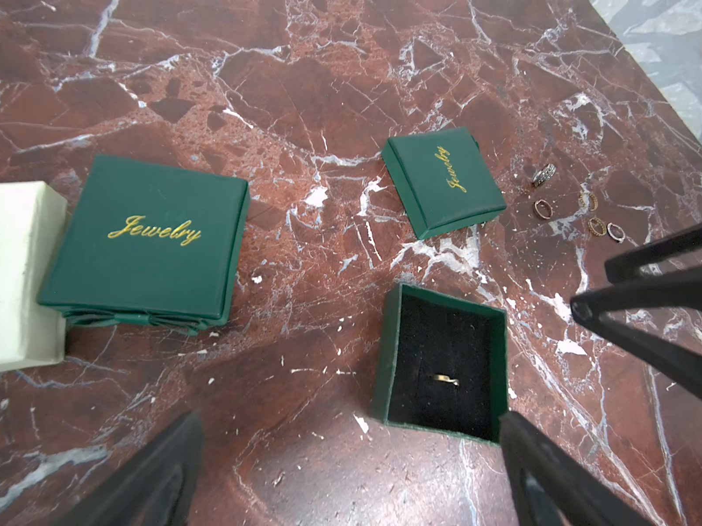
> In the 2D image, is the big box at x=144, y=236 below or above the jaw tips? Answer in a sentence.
The big box at x=144, y=236 appears above the jaw tips in the 2D image.
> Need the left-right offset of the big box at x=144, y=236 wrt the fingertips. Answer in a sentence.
To line the gripper up with the big box at x=144, y=236, it needs to move 11.6 cm to the left.
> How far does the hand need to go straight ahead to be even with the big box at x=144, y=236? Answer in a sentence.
The gripper's remaining advance to be level with the big box at x=144, y=236 is 8.9 cm.
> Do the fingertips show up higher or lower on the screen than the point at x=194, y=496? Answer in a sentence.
The fingertips are higher in the photo.
